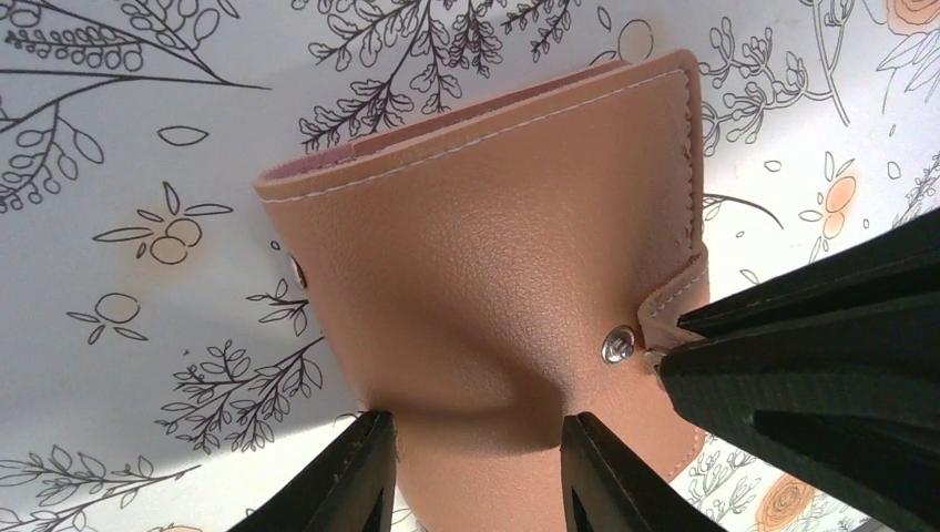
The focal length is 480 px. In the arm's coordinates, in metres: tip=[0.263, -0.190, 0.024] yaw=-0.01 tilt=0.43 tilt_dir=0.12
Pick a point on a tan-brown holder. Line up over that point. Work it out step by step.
Tan-brown holder: at (491, 229)
Where the gripper would land: (481, 438)
Offset right in the image: about 0.003 m
Offset up in the image: about 0.043 m
Image right, in the arm's axes = (cos(yaw), sin(yaw)) = (cos(-0.01), sin(-0.01)) = (1.000, -0.010)
Image up, in the arm's axes = (-sin(yaw), cos(yaw)) = (0.010, 1.000)
Move = offset right * image right + offset up * image up = 0.003 * (1.000, -0.010) + 0.043 * (0.010, 1.000) = (0.003, 0.043) m
New position = tip + move = (0.263, -0.190) + (0.003, 0.043) = (0.266, -0.147) m
Distance to move = sqrt(0.003^2 + 0.043^2) = 0.043 m
Lined up already (within 0.02 m)? 0.043 >= 0.02, so no
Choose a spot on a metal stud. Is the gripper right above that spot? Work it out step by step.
Metal stud: at (621, 338)
Where the gripper would land: (481, 438)
Offset right in the image: about 0.031 m
Offset up in the image: about 0.016 m
Image right, in the arm's axes = (cos(yaw), sin(yaw)) = (cos(-0.01), sin(-0.01)) = (1.000, -0.010)
Image up, in the arm's axes = (-sin(yaw), cos(yaw)) = (0.010, 1.000)
Move = offset right * image right + offset up * image up = 0.031 * (1.000, -0.010) + 0.016 * (0.010, 1.000) = (0.031, 0.016) m
New position = tip + move = (0.263, -0.190) + (0.031, 0.016) = (0.294, -0.174) m
Distance to move = sqrt(0.031^2 + 0.016^2) = 0.035 m
Lined up (within 0.02 m)? 0.035 >= 0.02, so no
